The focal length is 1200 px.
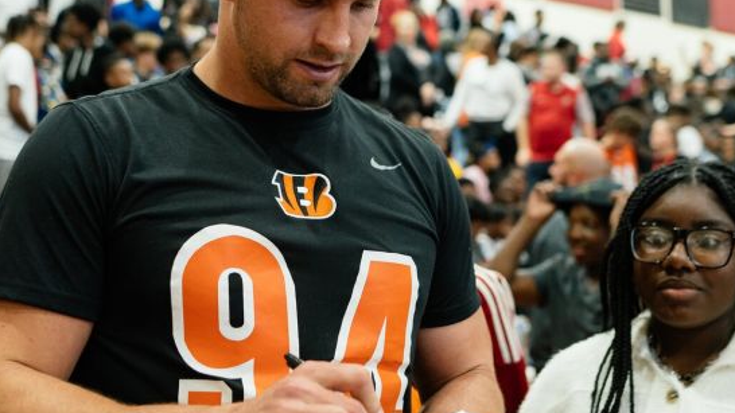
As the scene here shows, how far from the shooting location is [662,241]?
2.08 m

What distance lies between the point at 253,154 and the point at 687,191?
91cm

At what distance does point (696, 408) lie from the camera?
2.00 metres

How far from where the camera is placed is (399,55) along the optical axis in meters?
9.39

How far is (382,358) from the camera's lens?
153 cm

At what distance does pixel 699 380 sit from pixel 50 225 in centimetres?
116

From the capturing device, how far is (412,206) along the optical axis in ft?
5.33

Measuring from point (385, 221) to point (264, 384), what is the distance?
0.28m

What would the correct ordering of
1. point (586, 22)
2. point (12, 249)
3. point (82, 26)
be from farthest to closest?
point (586, 22), point (82, 26), point (12, 249)

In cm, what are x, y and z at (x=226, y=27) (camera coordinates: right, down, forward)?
(-18, -23, 157)

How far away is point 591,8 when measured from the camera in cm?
1685

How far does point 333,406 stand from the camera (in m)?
1.22

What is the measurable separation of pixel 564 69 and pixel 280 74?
34.3 ft

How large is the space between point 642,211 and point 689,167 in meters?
0.11

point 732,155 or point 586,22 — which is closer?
point 732,155

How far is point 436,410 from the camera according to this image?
163 centimetres

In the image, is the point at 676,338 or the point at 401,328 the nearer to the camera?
the point at 401,328

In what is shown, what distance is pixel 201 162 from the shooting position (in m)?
1.47

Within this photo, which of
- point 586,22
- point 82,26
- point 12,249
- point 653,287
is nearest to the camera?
point 12,249

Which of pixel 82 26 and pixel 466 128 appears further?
pixel 466 128

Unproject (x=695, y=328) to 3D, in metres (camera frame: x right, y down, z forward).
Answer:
(0.56, 0.21, 2.09)

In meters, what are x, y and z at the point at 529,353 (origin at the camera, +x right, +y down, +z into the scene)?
(0.59, 0.54, 4.40)

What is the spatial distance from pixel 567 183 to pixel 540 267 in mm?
441
